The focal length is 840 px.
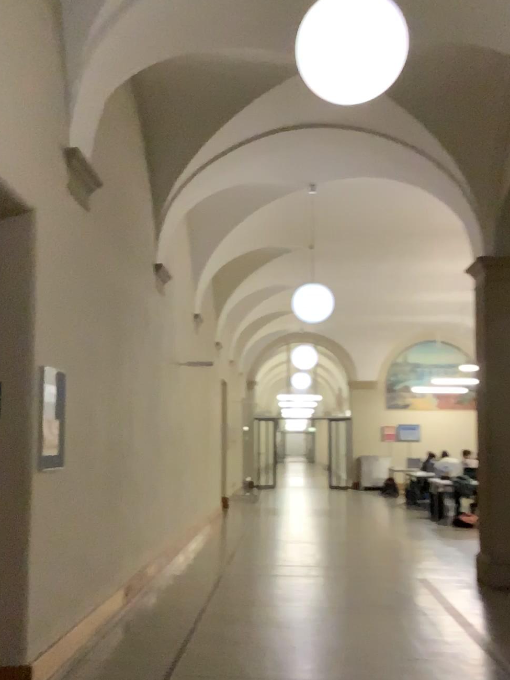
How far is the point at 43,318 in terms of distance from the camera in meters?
4.84

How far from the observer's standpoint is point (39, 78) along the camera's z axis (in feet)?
16.2

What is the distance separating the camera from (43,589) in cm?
471

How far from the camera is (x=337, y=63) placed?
12.2ft

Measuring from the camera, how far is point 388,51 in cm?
380

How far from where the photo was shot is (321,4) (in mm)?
3656

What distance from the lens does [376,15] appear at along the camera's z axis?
3710 mm

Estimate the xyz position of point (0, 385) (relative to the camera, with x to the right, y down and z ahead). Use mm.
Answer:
(-1391, 245, 4547)

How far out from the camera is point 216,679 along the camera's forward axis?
468 cm

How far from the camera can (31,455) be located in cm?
459
